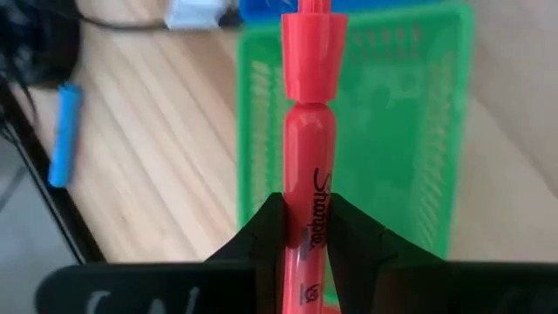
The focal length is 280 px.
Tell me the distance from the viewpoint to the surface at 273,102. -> 18.8 centimetres.
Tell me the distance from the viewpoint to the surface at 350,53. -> 18.0 centimetres.
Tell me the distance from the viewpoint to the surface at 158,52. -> 25.8 centimetres.
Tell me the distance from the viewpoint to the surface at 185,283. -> 3.5 centimetres.
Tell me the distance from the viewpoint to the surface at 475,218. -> 17.4 centimetres.
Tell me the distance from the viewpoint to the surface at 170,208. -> 27.8 centimetres.
